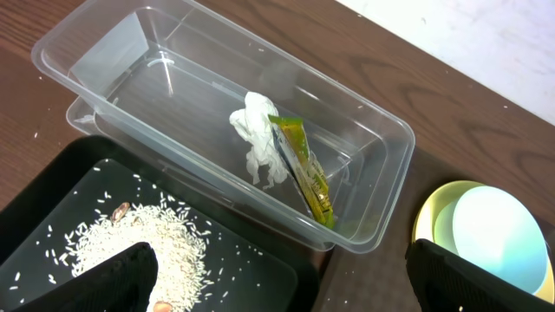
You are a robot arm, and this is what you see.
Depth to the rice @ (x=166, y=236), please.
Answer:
approx. 28.6cm
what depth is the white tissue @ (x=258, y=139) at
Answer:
approx. 30.5cm
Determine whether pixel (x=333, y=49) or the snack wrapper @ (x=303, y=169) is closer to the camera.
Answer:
the snack wrapper @ (x=303, y=169)
